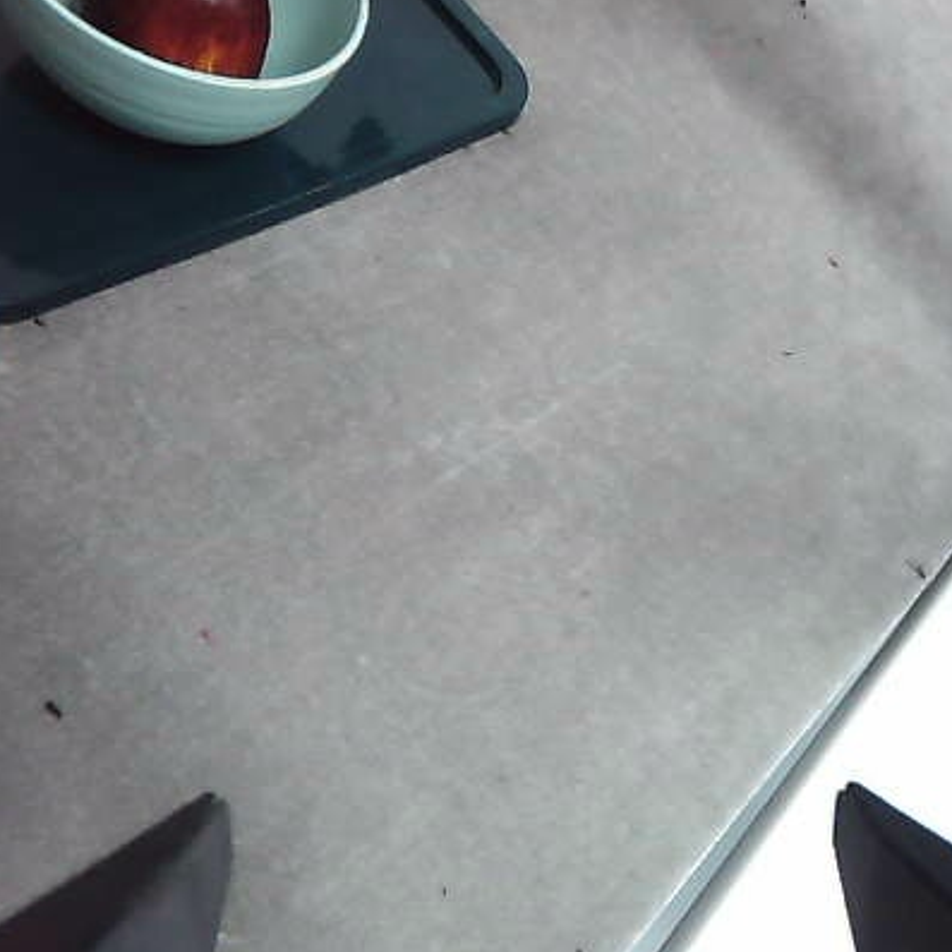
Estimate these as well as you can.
(1) In the camera view, is neither 'the gripper is left of the apple at column 212, row 27' nor 'the apple at column 212, row 27 is right of the gripper' false?
Solution: no
(2) Suppose a robot must pull the bowl at column 169, row 101, not push it, so it ends up further off-centre in the image. Which side of the bowl at column 169, row 101 should the gripper hold, left or right?
Solution: left
